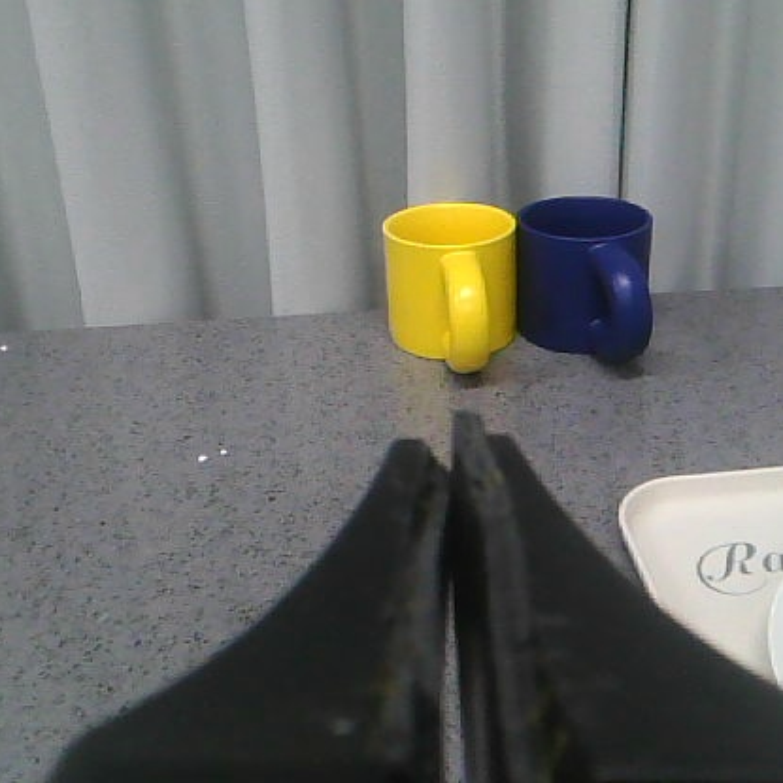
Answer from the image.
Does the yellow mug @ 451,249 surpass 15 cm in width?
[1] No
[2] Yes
[1] No
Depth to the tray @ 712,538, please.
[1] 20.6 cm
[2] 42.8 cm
[2] 42.8 cm
